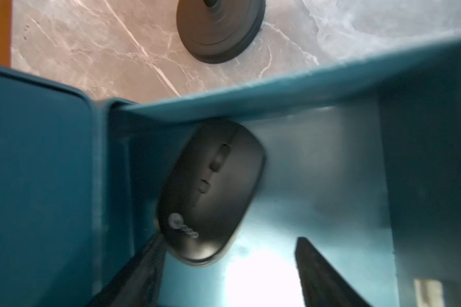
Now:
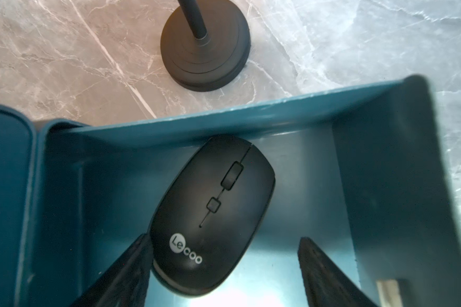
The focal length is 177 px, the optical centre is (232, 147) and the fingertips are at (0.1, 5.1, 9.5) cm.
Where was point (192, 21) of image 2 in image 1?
out of view
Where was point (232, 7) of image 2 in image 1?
out of view
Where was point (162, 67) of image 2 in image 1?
[180, 43]
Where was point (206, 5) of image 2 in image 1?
out of view
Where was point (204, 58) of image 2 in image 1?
[216, 27]
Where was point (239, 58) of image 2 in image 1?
[253, 21]
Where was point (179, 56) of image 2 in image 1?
[193, 29]
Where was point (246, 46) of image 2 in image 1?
[260, 6]
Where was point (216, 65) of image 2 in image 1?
[229, 32]
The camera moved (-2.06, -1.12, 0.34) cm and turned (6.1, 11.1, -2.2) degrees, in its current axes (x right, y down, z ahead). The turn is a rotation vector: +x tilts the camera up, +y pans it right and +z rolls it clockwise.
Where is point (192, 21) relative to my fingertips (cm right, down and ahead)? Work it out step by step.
Same point in image 1: out of view, so can't triangulate
Estimated depth ≈ 18.6 cm
Right of the camera ≈ -4.2 cm
Down from the camera ≈ -12.3 cm
Offset = (right, down, depth) - fingertips = (-4.2, -12.3, 18.6) - (0.1, 5.1, 9.5) = (-4.3, -17.4, 9.1) cm
Is that point where the fingertips would close? no
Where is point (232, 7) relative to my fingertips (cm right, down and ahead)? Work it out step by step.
Same point in image 1: out of view, so can't triangulate
Estimated depth ≈ 21.5 cm
Right of the camera ≈ 0.0 cm
Down from the camera ≈ -15.8 cm
Offset = (right, down, depth) - fingertips = (0.0, -15.8, 21.5) - (0.1, 5.1, 9.5) = (-0.1, -20.9, 12.0) cm
Is that point where the fingertips would close? no
